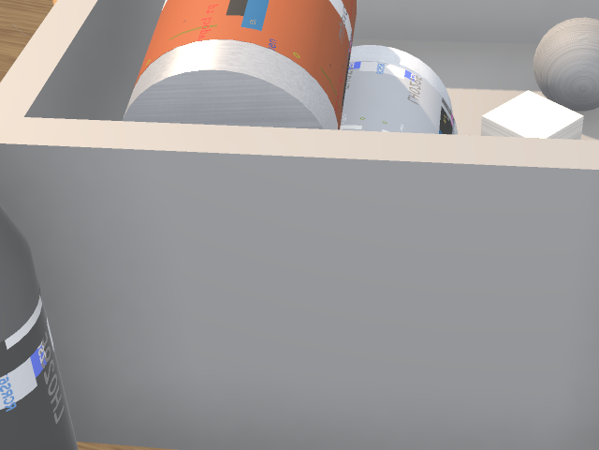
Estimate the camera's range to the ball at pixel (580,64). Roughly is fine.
The distance from the camera to the ball at pixel (580,64) is 0.51 m.
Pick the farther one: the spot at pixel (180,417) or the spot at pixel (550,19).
When the spot at pixel (180,417) and the spot at pixel (550,19) are compared by camera distance, the farther is the spot at pixel (550,19).
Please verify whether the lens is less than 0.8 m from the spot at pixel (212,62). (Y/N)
Y
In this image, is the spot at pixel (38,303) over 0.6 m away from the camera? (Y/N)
N
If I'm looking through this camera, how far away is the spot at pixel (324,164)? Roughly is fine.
The spot at pixel (324,164) lies at roughly 0.31 m from the camera.
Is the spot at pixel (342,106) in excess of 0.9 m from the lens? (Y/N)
N
